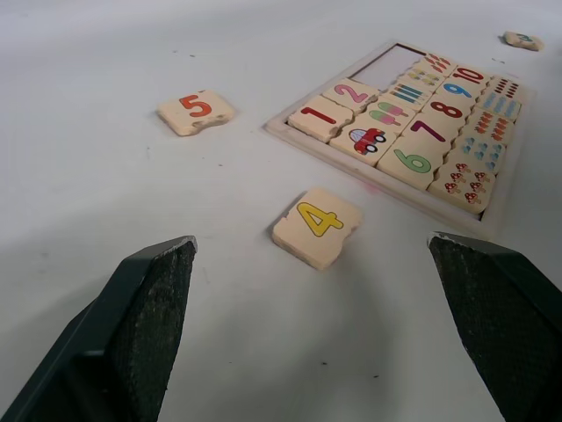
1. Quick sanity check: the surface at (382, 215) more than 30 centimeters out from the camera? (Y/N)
N
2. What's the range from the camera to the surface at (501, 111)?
The depth is 23.9 centimeters.
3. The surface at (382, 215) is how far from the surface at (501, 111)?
About 15.2 centimeters, straight-line.
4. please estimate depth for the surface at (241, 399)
Roughly 9.9 centimeters from the viewpoint.
